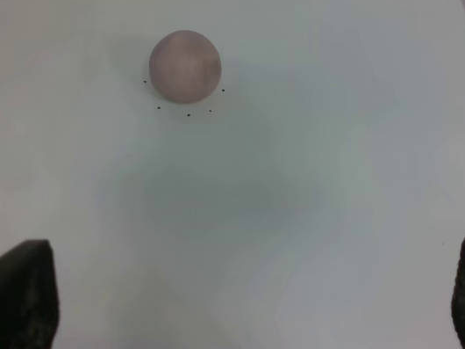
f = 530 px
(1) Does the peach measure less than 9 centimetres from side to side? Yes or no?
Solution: yes
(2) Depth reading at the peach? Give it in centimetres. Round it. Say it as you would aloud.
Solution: forty centimetres
